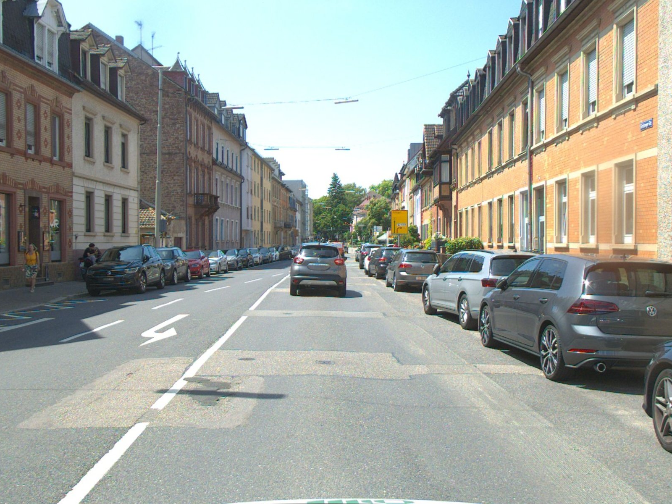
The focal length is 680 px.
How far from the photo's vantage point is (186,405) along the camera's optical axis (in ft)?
20.7

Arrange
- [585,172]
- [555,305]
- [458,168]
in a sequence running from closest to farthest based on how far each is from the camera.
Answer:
[555,305] < [585,172] < [458,168]

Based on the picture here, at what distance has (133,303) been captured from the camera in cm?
1872

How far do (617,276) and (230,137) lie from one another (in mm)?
59613

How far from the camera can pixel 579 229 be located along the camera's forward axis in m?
19.6

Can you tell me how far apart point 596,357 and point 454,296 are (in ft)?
21.1

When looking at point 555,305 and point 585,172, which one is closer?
point 555,305

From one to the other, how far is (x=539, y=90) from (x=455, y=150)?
21816 mm

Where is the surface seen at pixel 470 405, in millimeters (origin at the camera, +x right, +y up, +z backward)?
(1298, -1410, -6572)

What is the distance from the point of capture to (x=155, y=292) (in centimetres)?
2312

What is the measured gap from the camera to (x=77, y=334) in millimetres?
11937

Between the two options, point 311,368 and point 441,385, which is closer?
point 441,385

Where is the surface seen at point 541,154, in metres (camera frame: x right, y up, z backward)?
(7.03, 3.19, -23.36)

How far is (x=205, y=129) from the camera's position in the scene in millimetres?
54548

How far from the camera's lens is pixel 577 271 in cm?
792

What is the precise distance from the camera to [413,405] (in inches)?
259

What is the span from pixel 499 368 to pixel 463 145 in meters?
34.7

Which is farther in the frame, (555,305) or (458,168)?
(458,168)

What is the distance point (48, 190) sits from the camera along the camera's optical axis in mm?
26443

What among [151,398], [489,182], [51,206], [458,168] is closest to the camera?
[151,398]

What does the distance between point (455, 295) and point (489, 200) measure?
20503 mm

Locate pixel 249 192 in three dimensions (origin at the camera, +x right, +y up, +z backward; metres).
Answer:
(-9.38, 6.18, -73.36)

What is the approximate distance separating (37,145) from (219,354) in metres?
19.8
